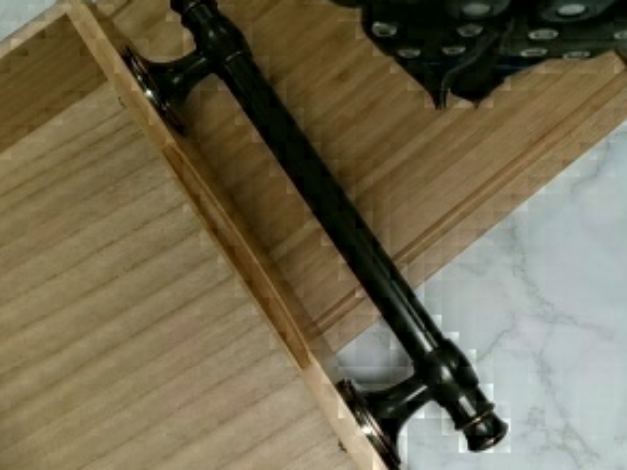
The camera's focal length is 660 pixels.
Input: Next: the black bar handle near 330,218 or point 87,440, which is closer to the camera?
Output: Looks like the black bar handle near 330,218.
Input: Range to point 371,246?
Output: I'd estimate 36.5 centimeters.
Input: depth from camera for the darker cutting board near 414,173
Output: About 43.0 centimeters from the camera.
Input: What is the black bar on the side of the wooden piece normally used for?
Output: It is for gripping, so the piece can be lifted or carried.
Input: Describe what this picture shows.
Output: A light wooden tray-like piece with a dark metal bar fixed to its side overlaps a brown wooden board on a pale veined surface, with part of a black gripper at the top right.
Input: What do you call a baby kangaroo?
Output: A joey
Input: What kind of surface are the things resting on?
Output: A white and grey marble-look surface
